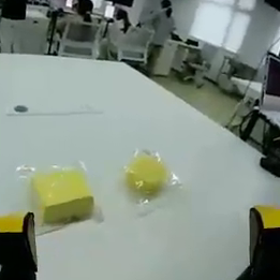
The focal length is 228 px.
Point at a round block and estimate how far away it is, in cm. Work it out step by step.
Position in the image: (146, 172)
Endpoints: (131, 161), (160, 190)
Size in the image = sqrt((160 - 131)**2 + (190 - 161)**2) = 41 px
Actual size ~ 8.1 cm
Depth = focal length * actual size / size in the image = 228 * 8.1 / 41 = 45.0 cm
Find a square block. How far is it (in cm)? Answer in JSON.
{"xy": [61, 195], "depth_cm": 30.5}
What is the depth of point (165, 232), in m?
0.342
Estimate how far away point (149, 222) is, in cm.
35.4
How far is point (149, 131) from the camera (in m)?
0.665
